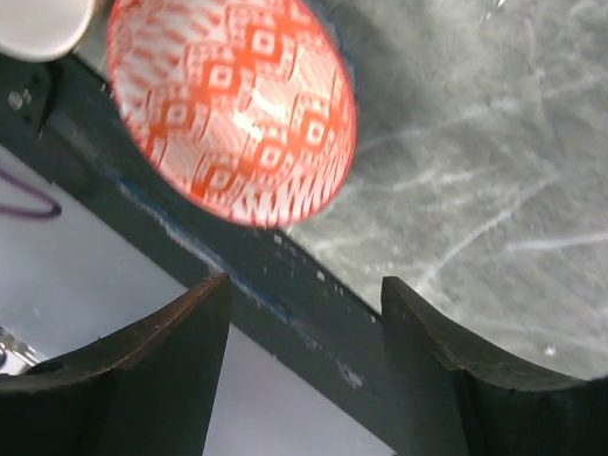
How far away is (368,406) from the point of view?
38.2 centimetres

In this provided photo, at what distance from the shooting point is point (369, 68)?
215 mm

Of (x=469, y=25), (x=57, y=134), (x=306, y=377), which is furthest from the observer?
(x=306, y=377)

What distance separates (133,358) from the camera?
81 mm

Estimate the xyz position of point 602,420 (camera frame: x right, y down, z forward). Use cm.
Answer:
(2.4, 1.5, 3.6)

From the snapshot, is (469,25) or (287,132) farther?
(287,132)

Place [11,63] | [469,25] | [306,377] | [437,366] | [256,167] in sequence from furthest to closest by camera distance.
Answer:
[306,377], [11,63], [256,167], [469,25], [437,366]

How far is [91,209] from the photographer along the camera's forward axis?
0.370 m

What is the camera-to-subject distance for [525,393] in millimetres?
43

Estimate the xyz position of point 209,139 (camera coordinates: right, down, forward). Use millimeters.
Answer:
(-49, -46, 242)

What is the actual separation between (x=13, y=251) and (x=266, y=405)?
0.985 ft

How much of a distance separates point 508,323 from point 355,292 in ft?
0.321

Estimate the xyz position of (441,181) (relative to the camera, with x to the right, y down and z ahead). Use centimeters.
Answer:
(7.1, -2.4, 23.5)

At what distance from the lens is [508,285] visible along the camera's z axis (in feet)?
0.844

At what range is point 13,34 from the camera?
0.215 metres

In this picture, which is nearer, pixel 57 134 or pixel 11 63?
pixel 11 63

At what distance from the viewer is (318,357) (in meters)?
0.370

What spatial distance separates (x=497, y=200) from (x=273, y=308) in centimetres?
19.0

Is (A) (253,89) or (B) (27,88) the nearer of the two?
(A) (253,89)

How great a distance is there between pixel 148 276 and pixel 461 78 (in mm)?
303

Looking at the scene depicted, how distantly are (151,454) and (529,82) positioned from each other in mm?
192

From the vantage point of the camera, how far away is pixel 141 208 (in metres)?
0.343

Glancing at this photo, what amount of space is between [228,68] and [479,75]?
12.0 cm
